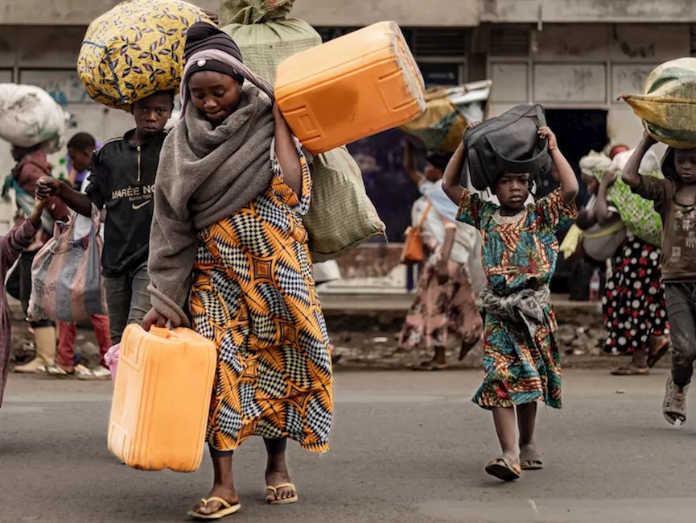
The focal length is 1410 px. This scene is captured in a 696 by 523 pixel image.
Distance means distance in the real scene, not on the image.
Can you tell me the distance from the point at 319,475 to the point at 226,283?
139 centimetres

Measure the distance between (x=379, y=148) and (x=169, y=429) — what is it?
41.0 feet

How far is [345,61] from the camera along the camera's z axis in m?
5.02

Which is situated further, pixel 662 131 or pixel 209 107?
pixel 662 131

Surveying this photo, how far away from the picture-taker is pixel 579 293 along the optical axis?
16190 mm

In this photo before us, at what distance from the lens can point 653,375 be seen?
10.9 meters

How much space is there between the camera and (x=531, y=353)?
6.20 metres

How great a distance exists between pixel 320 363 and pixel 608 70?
12358 mm

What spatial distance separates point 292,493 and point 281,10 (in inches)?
84.3

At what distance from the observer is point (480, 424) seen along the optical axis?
7.94 m

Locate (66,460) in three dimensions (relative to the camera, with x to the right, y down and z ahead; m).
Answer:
(-1.33, 0.94, 6.69)

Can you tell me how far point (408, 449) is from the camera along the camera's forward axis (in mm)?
6989

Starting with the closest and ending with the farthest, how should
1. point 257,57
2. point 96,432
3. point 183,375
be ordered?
point 183,375 < point 257,57 < point 96,432

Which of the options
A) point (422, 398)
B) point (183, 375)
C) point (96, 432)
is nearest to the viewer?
point (183, 375)

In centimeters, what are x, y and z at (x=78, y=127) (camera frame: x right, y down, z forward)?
(-327, -162, 1710)

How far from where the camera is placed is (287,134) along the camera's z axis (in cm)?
516

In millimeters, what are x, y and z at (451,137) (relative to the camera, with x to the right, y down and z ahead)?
(828, -988, 11226)

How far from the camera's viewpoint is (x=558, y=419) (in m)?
8.04

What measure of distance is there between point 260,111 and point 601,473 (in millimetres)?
2367

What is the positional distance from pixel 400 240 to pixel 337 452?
10665mm

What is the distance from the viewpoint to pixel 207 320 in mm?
5170

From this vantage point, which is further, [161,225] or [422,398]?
[422,398]

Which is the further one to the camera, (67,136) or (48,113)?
(67,136)
